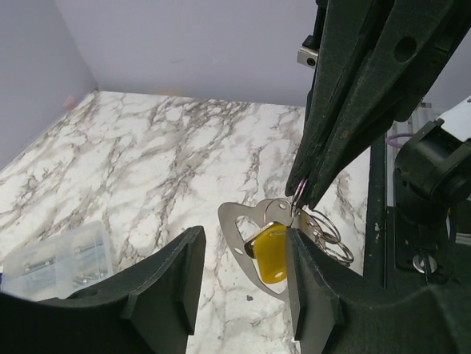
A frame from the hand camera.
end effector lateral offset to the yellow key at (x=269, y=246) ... Right 1.2 cm
